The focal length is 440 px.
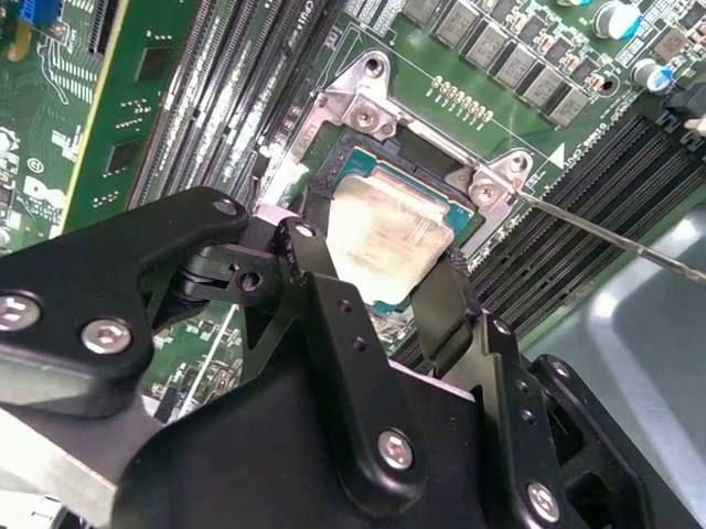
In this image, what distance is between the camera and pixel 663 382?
138 mm

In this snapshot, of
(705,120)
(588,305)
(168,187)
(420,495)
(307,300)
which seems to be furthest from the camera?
(588,305)

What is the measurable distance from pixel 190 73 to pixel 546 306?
0.502 feet

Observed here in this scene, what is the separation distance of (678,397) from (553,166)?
0.265 ft

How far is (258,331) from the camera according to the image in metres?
0.105

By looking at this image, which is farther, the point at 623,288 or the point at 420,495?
the point at 623,288

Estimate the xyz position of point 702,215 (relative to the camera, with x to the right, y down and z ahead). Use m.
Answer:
(0.121, -0.016, 0.150)

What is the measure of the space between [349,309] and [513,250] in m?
0.093

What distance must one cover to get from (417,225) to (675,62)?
0.086m

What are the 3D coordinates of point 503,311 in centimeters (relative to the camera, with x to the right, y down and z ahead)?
(6.2, 2.0, 17.7)

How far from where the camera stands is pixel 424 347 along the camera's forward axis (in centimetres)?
13.6

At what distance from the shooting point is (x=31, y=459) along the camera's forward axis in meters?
0.055

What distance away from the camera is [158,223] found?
0.086m

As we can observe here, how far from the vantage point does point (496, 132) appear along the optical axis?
0.138 meters

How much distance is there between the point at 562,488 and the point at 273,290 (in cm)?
7.1

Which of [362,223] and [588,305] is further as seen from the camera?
[588,305]

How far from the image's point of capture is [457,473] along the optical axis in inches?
2.85

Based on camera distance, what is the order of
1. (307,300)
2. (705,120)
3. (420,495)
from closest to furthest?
(420,495), (307,300), (705,120)

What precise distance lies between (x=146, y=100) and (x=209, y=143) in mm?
24

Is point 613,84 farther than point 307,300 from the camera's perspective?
Yes

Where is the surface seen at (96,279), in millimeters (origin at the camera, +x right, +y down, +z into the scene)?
(-39, 3, 67)

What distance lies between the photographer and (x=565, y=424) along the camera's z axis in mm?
102

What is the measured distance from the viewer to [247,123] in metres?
0.137
